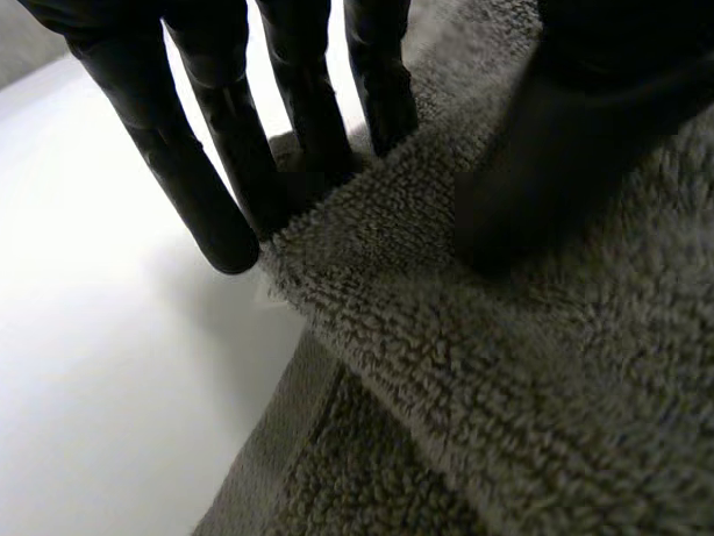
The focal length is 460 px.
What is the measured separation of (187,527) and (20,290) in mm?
212

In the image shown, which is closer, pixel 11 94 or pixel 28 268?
pixel 28 268

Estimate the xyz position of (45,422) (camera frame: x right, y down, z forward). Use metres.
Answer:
(-0.168, 0.083, 0.246)

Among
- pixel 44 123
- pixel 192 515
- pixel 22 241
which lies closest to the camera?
pixel 192 515

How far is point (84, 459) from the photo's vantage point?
0.233m

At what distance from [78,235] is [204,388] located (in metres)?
0.181

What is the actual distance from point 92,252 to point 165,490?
0.187 m

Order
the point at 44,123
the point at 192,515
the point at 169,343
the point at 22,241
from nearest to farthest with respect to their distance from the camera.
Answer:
the point at 192,515, the point at 169,343, the point at 22,241, the point at 44,123

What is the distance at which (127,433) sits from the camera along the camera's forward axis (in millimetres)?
237

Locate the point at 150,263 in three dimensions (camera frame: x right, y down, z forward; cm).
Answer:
(-14.0, -0.3, 31.1)

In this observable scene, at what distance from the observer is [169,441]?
23.2cm

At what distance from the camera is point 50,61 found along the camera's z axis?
1.853 ft

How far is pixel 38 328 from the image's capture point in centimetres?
28.6

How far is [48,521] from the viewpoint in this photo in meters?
0.215

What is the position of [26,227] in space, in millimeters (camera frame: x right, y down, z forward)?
(-258, -32, 356)

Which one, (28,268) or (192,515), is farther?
(28,268)

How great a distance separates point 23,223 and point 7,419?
0.176 meters

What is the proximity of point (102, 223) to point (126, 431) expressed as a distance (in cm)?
17.6

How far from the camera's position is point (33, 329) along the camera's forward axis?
11.26 inches

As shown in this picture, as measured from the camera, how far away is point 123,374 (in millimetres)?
257

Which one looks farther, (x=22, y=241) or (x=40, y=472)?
(x=22, y=241)

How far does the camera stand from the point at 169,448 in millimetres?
230

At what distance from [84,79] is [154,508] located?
49.6 cm
